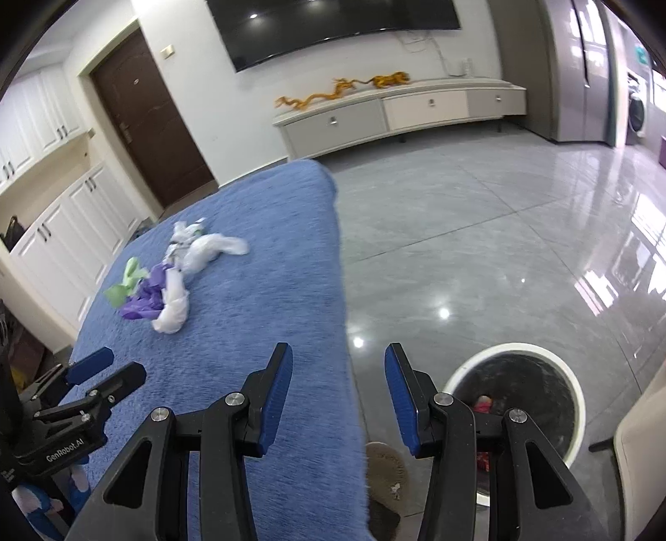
How far is point [316, 80] from where the picture was taken (feet)?
4.4 ft
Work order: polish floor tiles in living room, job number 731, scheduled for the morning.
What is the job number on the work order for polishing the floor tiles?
The job number is 731.
Point [535, 185] — depth (feet)?
3.1 ft
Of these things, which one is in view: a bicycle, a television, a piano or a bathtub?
Television
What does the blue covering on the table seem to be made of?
Fabric
How far apart are the red scrap at [484, 403] and point [316, 80] in real space, point to point (feet)?
5.9 ft
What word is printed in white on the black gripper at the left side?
GenRobot
